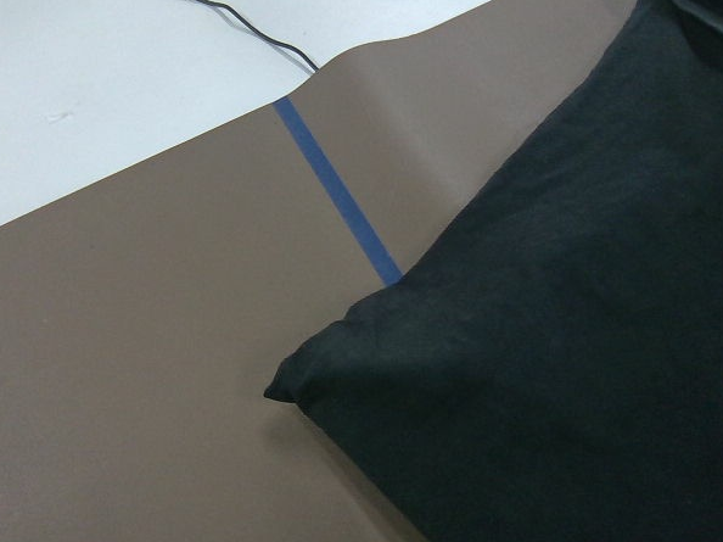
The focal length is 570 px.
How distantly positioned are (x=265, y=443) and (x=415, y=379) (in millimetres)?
76

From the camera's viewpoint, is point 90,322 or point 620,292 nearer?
point 620,292

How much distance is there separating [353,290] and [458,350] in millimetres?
69

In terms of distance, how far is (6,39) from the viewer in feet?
1.84

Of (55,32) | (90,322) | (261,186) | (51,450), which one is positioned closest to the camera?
(51,450)

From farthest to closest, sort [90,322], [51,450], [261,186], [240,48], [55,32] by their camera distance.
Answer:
[55,32] > [240,48] > [261,186] > [90,322] > [51,450]

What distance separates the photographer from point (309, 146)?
32.0 cm

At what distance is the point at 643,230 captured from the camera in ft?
0.84

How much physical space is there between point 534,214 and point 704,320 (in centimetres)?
8.5

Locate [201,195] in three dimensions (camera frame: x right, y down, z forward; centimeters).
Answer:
(-8.8, -4.2, 31.4)

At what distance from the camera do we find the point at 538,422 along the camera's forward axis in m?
0.22

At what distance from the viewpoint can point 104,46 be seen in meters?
0.54

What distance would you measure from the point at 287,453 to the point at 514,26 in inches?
11.09

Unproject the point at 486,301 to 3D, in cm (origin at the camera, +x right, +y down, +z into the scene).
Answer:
(5.4, 1.3, 24.2)

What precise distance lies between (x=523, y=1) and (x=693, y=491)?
0.961 feet

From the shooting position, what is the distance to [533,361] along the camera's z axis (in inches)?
9.01

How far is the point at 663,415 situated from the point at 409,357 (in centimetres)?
10.4

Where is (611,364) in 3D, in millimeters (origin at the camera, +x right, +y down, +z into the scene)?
(103, 39, 231)

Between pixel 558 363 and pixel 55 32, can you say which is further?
pixel 55 32

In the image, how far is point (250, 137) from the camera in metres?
0.33

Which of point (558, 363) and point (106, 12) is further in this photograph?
point (106, 12)

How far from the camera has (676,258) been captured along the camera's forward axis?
9.89 inches

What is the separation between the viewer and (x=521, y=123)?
1.030ft
